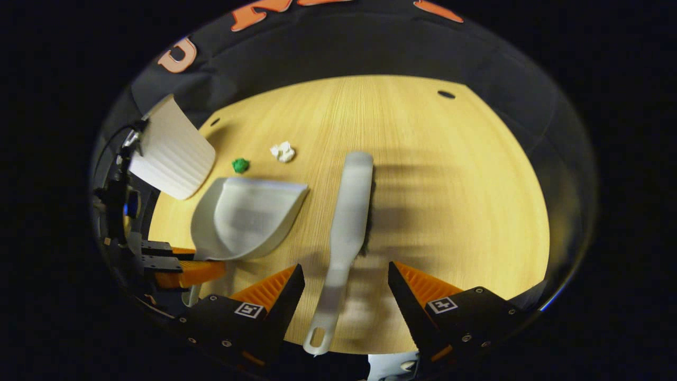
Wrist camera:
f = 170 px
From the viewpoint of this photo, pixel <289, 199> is 21.4 cm away.
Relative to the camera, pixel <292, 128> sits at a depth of 29.2 cm.
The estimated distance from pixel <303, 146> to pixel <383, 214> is 17.4 cm.
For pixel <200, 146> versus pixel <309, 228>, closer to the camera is pixel <309, 228>.
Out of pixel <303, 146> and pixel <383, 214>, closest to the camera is pixel <383, 214>.
